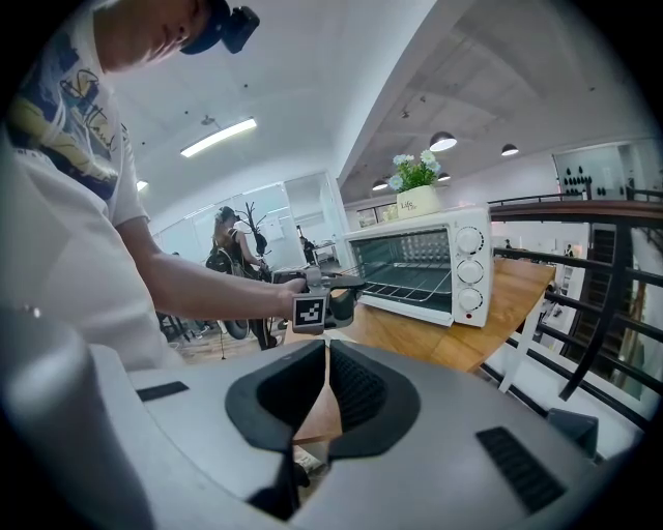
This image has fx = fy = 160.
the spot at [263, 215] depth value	297.9 cm
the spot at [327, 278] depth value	31.6 cm
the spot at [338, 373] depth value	9.1 cm
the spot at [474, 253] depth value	23.5 cm
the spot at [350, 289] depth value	33.0 cm
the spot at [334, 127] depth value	227.2 cm
